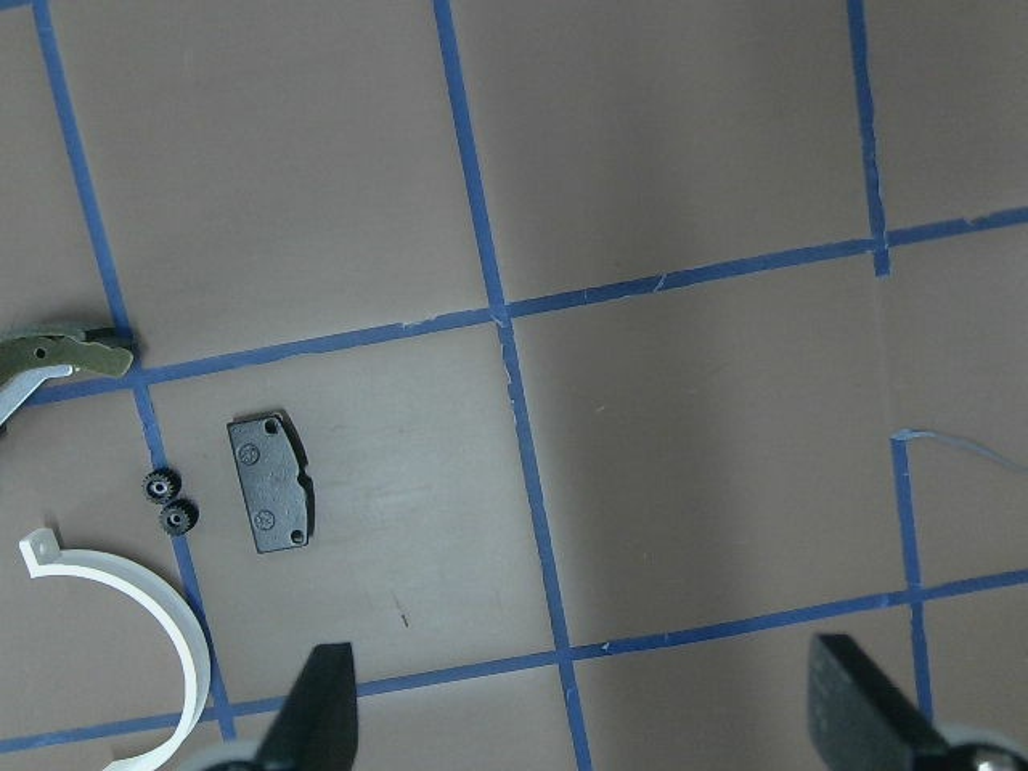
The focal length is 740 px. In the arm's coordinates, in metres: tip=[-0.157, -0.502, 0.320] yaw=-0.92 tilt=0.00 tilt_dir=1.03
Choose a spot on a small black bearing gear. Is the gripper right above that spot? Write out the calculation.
Small black bearing gear: at (180, 514)
Spot straight below the gripper: (541, 420)
Gap right in the picture ≈ -0.238 m
Gap up in the picture ≈ -0.057 m
Picture right, in the arm's axes = (cos(yaw), sin(yaw)) = (cos(-0.92), sin(-0.92)) = (0.606, -0.796)
Picture up, in the arm's axes = (-sin(yaw), cos(yaw)) = (0.796, 0.606)
Move = gap right × picture right + gap up × picture up = -0.238 × (0.606, -0.796) + (-0.057) × (0.796, 0.606) = (-0.190, 0.155) m
New position = tip + move = (-0.157, -0.502) + (-0.190, 0.155) = (-0.347, -0.347) m
Distance to move = √((-0.190)² + 0.155²) = 0.245 m
Lined up (within 0.02 m)? 0.245 ≥ 0.02, so no
